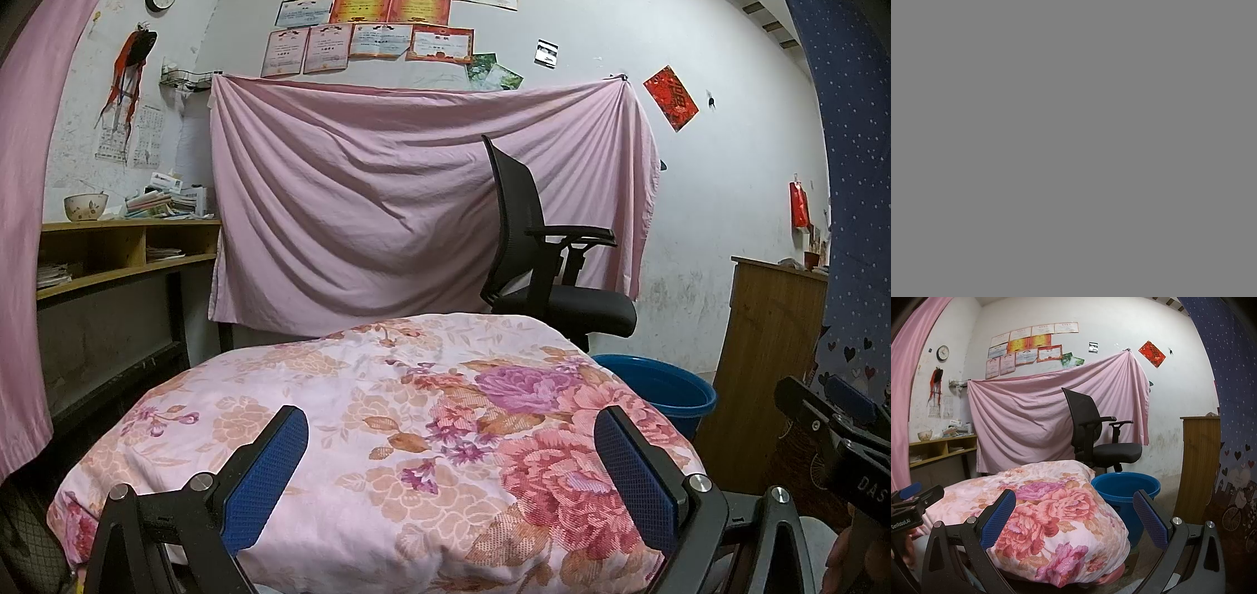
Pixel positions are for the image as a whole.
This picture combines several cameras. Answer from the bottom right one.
How far off is the blue bucket at pixel [1126, 486] from whoever took this picture?
59.6 cm

In terms of depth, which comes first from the camera: the spot at [1027, 534] or the spot at [981, 451]?
the spot at [1027, 534]

Range to the spot at [1134, 382]?
124.6 cm

Estimate the distance that separates the spot at [981, 451] and the blue bucket at pixel [1126, 486].
140.6 cm

Find the distance between the spot at [956, 490] and the camera.
33.9 cm

What's the distance between the spot at [956, 490] and the spot at [1027, 534]?
35.0 cm

Let me check the distance from the spot at [971, 395] to the spot at [979, 504].
147.1 cm

How far is the spot at [979, 504] from where the picture was taken?
28.7 cm

